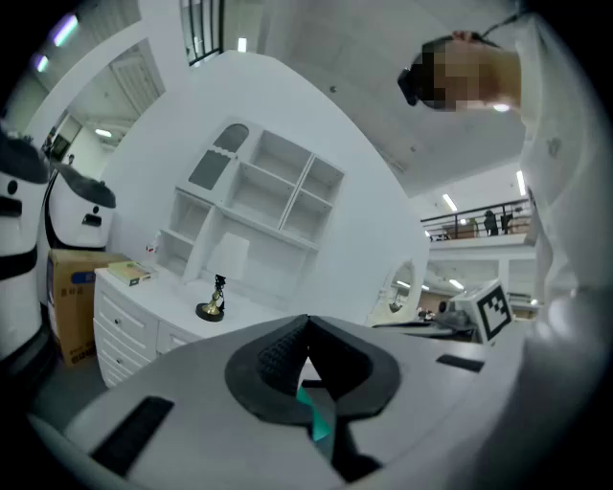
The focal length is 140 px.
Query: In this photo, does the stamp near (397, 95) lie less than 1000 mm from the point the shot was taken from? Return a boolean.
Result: Not in the image.
Query: Is a lamp visible? Return a boolean.
Result: True
